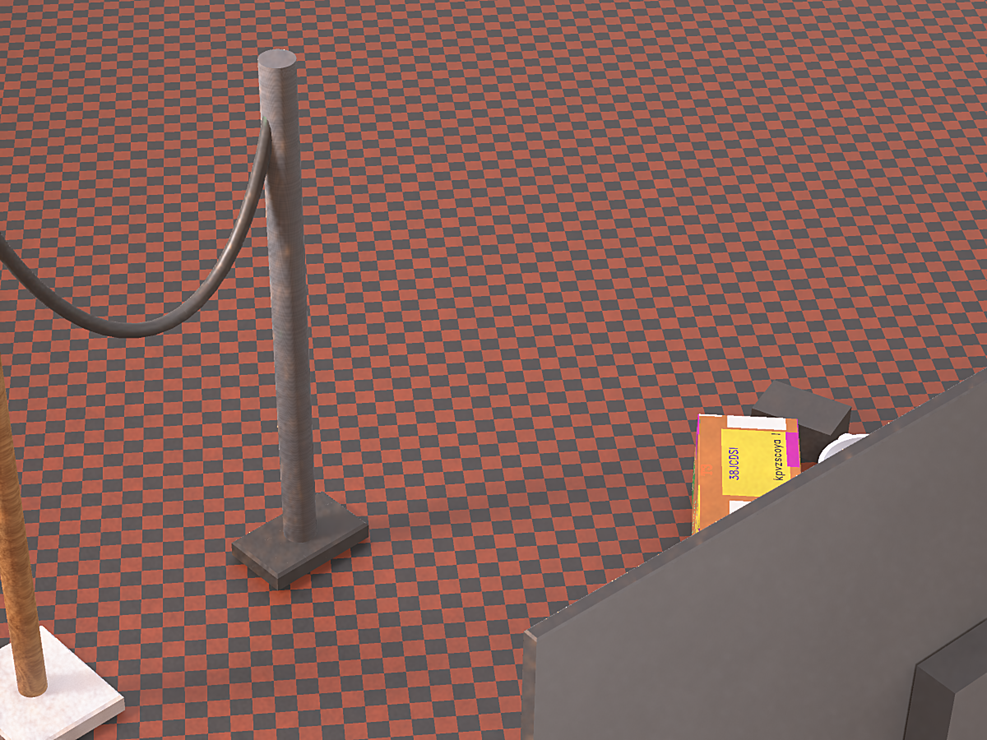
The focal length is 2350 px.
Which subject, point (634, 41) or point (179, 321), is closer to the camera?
point (179, 321)

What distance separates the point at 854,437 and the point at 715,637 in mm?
578

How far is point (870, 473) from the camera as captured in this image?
1042 millimetres

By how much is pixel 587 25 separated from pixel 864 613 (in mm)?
1232

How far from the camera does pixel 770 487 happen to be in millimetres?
1599

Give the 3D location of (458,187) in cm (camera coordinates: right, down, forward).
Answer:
(-3.0, -15.7, 201.9)

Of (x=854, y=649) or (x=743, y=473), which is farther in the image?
(x=743, y=473)

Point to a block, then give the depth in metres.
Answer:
(809, 414), 1.726 metres

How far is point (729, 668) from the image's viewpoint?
1044 millimetres

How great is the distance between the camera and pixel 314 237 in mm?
1956

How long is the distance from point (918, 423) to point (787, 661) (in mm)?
126

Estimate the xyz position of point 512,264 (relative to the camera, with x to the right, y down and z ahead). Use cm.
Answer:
(1.6, -8.7, 192.8)

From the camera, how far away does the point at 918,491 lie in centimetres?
107.9

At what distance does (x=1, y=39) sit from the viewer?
2.213m

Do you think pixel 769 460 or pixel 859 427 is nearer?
pixel 769 460

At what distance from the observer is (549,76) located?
7.123ft

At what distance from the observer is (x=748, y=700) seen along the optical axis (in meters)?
1.069

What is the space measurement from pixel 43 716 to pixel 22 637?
5.6 centimetres
